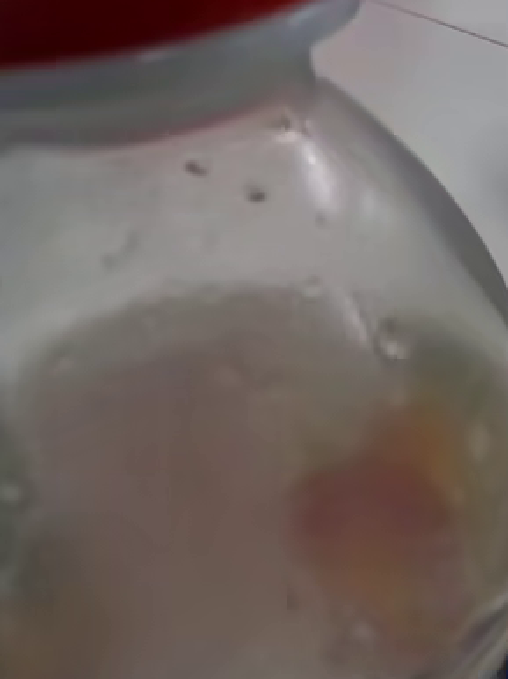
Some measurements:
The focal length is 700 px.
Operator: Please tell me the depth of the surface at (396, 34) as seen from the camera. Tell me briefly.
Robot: The range from the camera to the surface at (396, 34) is 27.2 in.
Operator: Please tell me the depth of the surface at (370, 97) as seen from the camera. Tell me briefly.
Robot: The range from the camera to the surface at (370, 97) is 22.1 in.
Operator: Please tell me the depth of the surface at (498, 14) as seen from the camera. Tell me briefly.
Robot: The range from the camera to the surface at (498, 14) is 27.5 in.
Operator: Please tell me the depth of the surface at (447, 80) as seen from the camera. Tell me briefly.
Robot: The range from the camera to the surface at (447, 80) is 22.6 in.
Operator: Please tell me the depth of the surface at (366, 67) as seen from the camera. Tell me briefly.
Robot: The range from the camera to the surface at (366, 67) is 24.3 in.
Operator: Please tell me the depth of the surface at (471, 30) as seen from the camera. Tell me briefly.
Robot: The range from the camera to the surface at (471, 30) is 26.3 in.
